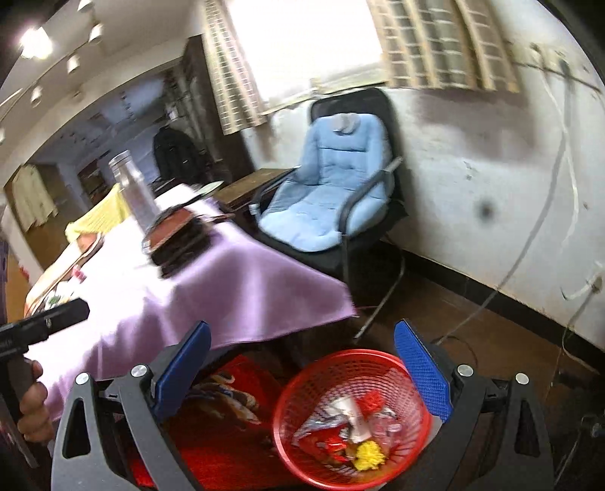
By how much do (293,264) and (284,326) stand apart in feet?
0.244

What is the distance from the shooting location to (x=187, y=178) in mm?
2469

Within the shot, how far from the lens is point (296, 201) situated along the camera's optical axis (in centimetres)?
106.0

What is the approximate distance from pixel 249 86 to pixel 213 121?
62.6 centimetres

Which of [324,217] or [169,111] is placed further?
[169,111]

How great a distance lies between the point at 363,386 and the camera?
0.351 metres

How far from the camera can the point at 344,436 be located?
279 mm

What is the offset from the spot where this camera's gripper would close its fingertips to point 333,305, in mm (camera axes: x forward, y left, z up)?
(191, -41, -31)

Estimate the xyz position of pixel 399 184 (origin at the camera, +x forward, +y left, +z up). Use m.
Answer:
(0.880, -0.396, 0.304)

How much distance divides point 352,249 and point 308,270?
451 millimetres

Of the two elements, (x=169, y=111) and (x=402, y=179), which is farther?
(x=169, y=111)

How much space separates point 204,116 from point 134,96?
2575 millimetres

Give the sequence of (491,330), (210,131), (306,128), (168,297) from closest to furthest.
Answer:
(168,297)
(491,330)
(306,128)
(210,131)

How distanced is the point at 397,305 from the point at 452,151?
2.353 ft

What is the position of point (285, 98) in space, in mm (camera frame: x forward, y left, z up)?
(1177, 113, 969)

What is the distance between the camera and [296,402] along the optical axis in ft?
0.987

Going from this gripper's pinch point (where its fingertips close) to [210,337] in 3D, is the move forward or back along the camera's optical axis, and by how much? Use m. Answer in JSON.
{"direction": "back", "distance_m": 0.023}

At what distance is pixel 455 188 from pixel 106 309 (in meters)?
1.002

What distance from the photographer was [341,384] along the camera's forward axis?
0.351 m

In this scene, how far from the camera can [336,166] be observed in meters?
0.965

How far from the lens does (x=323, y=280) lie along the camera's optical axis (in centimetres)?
31.2

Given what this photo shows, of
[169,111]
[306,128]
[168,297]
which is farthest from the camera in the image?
[169,111]

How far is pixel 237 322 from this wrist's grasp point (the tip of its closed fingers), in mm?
145

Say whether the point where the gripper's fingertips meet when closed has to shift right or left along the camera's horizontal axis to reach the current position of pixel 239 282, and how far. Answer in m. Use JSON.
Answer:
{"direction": "left", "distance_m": 0.071}

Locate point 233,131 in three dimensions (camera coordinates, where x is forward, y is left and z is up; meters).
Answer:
(1.309, 0.460, 0.822)

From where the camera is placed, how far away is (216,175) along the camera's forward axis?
2270mm
